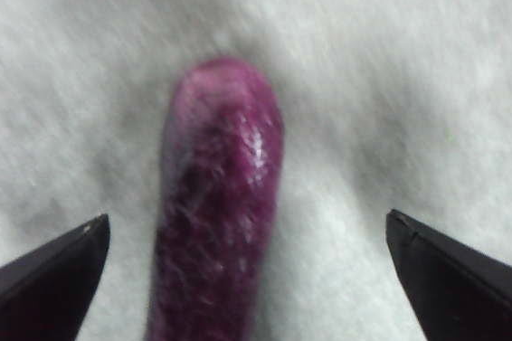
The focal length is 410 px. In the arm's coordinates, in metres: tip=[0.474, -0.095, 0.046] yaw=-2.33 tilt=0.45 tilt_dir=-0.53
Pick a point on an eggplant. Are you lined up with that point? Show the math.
Eggplant: at (221, 159)
Going straight down, the gripper lands at: (249, 224)
Offset right in the image ≈ -0.008 m
Offset up in the image ≈ 0.021 m
Image right, in the arm's axes = (cos(yaw), sin(yaw)) = (cos(-2.33), sin(-2.33)) = (-0.688, -0.725)
Image up, in the arm's axes = (-sin(yaw), cos(yaw)) = (0.725, -0.688)
Move = offset right × image right + offset up × image up = -0.008 × (-0.688, -0.725) + 0.021 × (0.725, -0.688) = (0.021, -0.009) m
Target = tip + move = (0.474, -0.095) + (0.021, -0.009) = (0.495, -0.104) m
Length of the move = √(0.021² + (-0.009)²) = 0.023 m
Lined up (within 0.02 m)? 0.023 ≥ 0.02, so no
